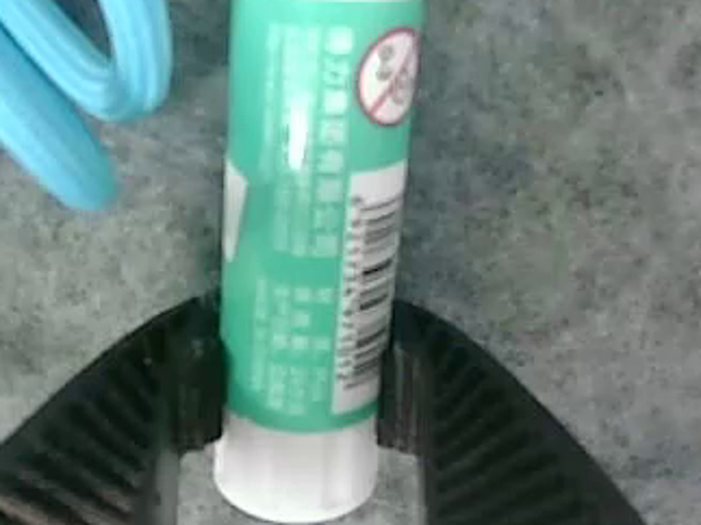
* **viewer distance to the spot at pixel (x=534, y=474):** 99 millimetres.
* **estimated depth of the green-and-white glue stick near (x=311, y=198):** 105 millimetres.
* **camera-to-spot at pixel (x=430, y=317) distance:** 123 millimetres.
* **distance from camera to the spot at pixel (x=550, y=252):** 123 millimetres.
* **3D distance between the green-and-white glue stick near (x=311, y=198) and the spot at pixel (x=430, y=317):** 27 millimetres.
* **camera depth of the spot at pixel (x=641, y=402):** 130 millimetres.
